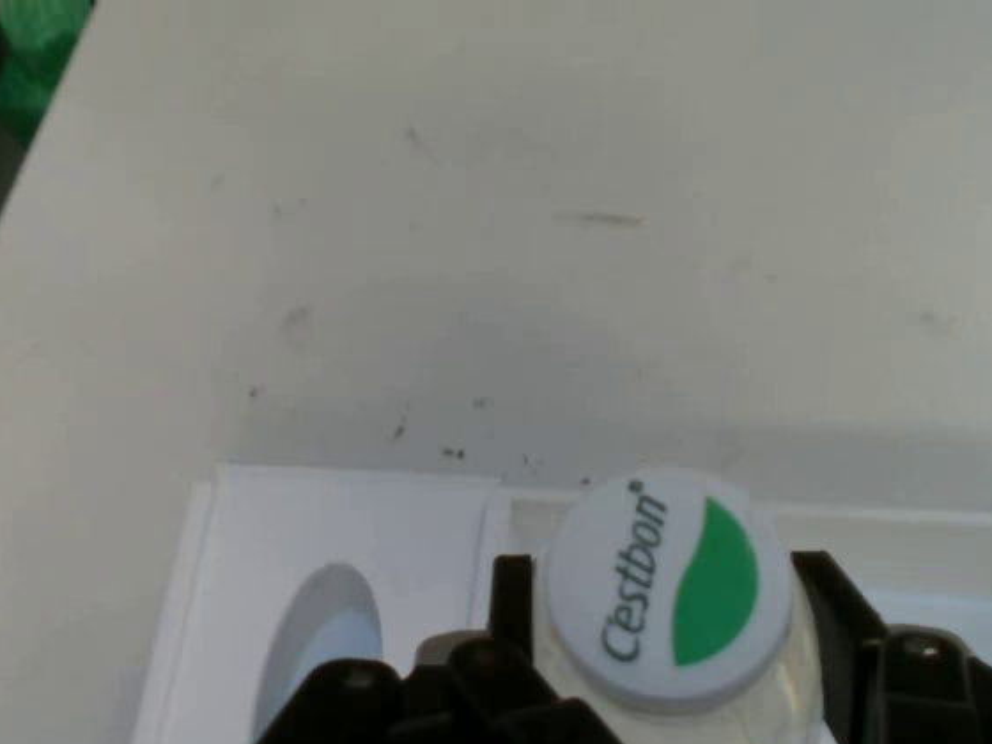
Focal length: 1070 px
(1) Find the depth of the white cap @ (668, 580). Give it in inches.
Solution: 6.1 in.
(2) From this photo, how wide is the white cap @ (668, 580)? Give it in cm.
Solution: Approximately 3.5 cm.
